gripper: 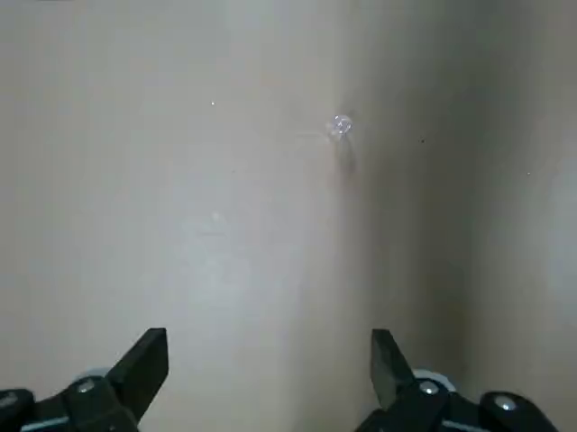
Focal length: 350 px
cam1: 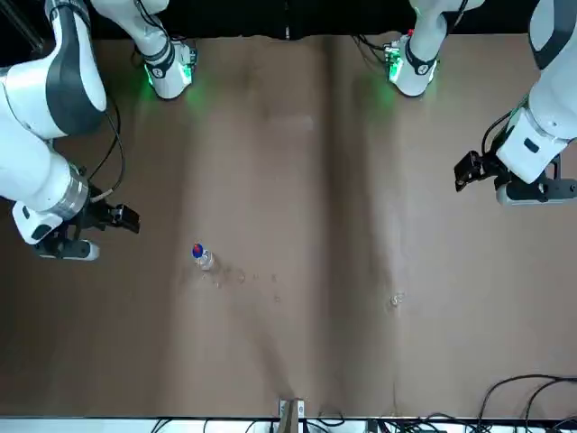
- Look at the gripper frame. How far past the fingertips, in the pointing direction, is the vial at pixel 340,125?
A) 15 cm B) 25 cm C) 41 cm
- C)
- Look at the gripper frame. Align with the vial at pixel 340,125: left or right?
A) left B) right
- B)
